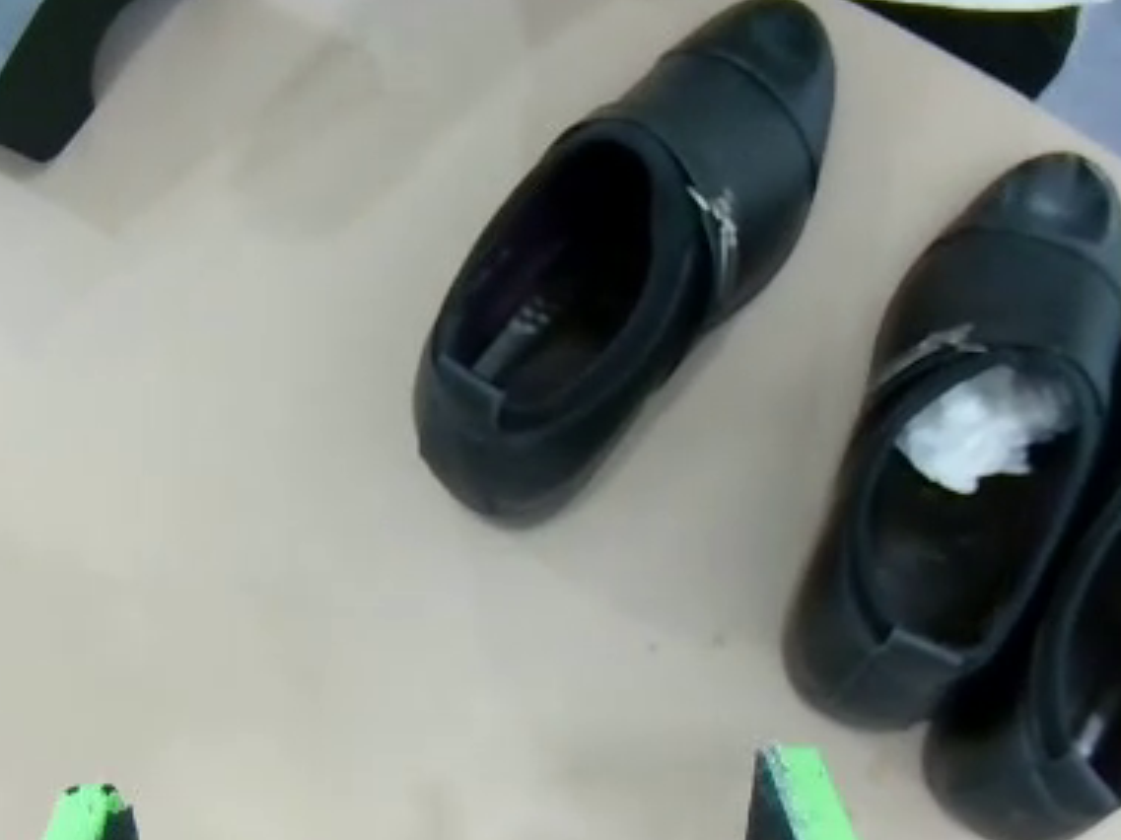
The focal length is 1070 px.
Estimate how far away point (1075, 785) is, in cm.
27.3
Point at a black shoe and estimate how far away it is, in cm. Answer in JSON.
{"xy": [658, 214], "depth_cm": 33.6}
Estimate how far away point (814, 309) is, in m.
0.416
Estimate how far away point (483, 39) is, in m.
0.466
